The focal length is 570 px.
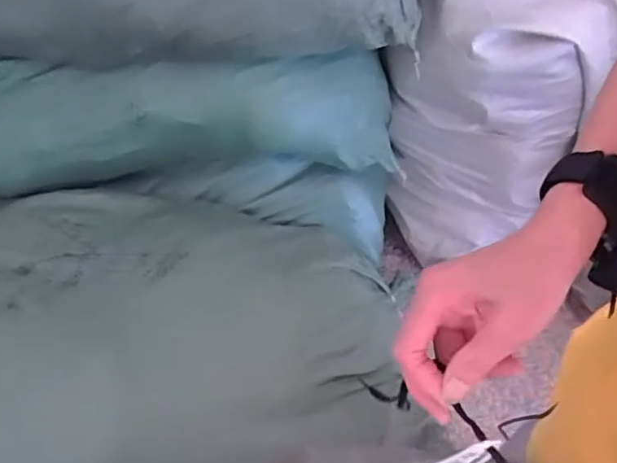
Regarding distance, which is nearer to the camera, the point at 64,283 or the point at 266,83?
the point at 64,283

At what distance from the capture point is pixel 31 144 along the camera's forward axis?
3.243ft

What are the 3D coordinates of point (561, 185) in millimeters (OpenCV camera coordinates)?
(161, -29, 370)

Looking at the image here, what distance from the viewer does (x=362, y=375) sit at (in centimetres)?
98.9

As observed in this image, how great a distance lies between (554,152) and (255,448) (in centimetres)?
85.3

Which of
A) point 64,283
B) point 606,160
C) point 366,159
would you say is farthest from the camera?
point 366,159

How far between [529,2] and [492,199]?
433mm

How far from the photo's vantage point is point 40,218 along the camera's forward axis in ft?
3.288

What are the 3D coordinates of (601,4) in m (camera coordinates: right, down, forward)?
(0.537, -0.417, 1.053)

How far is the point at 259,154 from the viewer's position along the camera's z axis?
3.635ft

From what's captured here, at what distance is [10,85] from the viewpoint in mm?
940

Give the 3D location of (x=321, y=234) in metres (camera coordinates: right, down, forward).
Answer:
(0.026, 0.006, 1.229)

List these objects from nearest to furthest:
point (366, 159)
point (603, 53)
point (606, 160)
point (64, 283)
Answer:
1. point (606, 160)
2. point (64, 283)
3. point (603, 53)
4. point (366, 159)

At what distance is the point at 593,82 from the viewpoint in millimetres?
1051

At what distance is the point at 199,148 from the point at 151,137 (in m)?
0.099

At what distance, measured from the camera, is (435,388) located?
1.207 ft

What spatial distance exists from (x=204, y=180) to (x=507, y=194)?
66.6 cm

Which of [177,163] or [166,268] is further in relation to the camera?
[177,163]

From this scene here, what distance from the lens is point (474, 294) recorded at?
356 millimetres

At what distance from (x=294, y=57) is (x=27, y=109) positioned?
471mm

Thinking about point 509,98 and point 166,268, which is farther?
point 509,98

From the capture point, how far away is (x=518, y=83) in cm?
100.0

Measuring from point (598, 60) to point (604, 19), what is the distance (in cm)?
7.5
